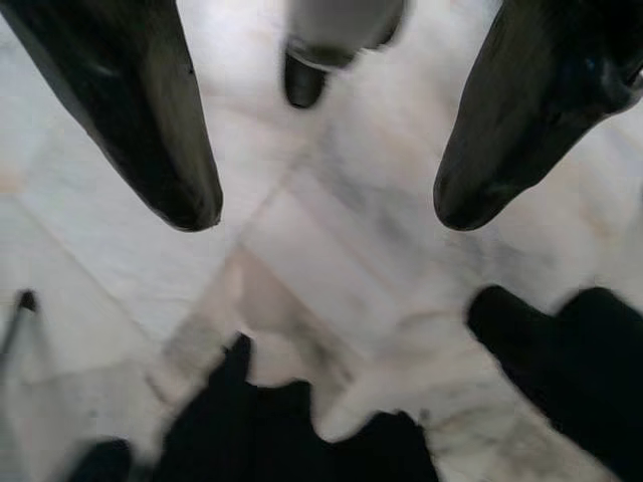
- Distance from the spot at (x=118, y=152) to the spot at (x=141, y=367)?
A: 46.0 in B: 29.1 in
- B
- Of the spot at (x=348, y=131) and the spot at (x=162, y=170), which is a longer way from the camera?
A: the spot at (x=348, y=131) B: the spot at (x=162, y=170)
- A
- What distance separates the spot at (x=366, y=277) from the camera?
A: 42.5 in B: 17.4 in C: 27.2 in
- C
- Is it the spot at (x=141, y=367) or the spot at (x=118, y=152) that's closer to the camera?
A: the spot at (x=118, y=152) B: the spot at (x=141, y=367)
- A
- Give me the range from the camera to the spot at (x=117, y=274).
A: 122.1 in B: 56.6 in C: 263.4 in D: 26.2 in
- D
